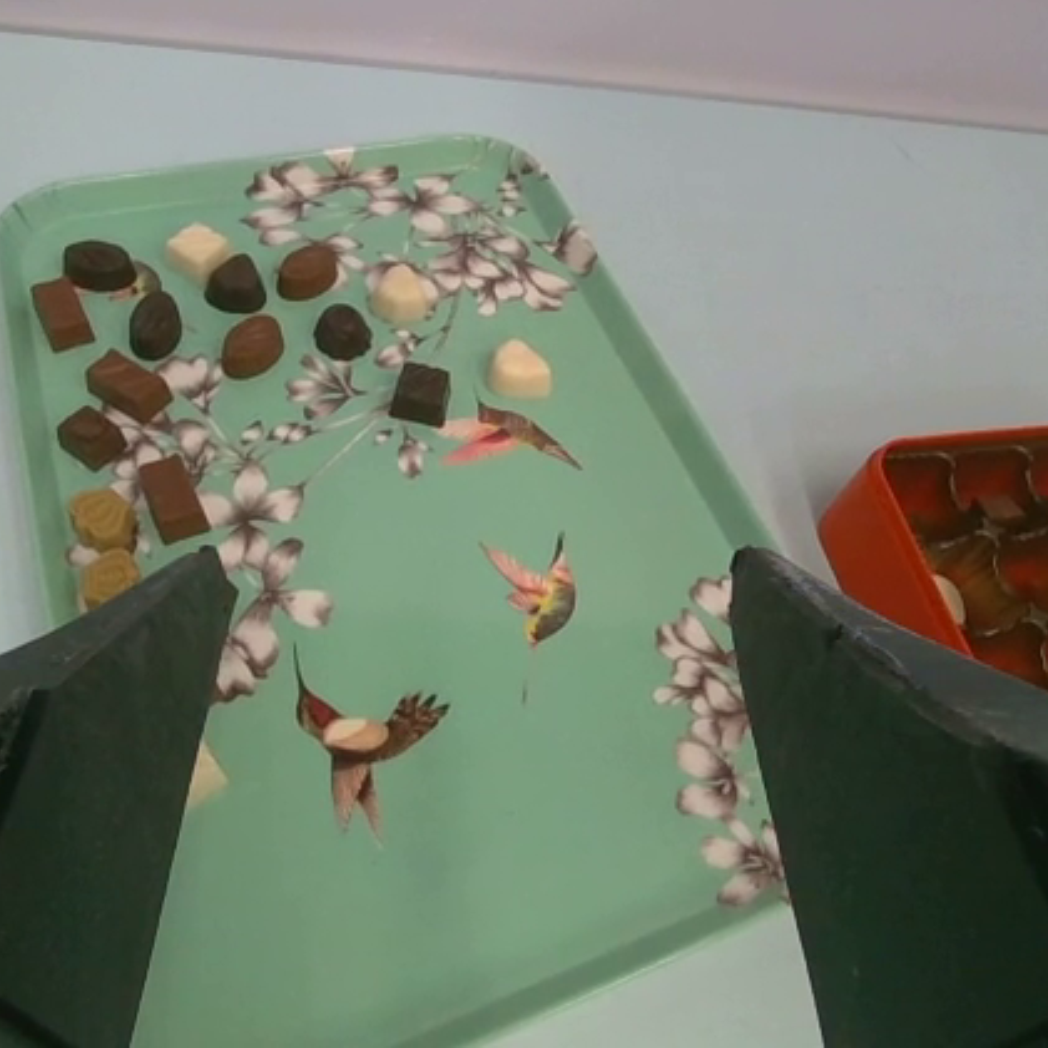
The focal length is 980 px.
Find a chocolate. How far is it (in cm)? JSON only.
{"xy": [115, 377], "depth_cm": 44.4}
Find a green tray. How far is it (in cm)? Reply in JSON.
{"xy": [581, 830], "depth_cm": 37.0}
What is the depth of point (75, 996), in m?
0.10
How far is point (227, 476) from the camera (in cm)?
43.6
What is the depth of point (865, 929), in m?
0.10
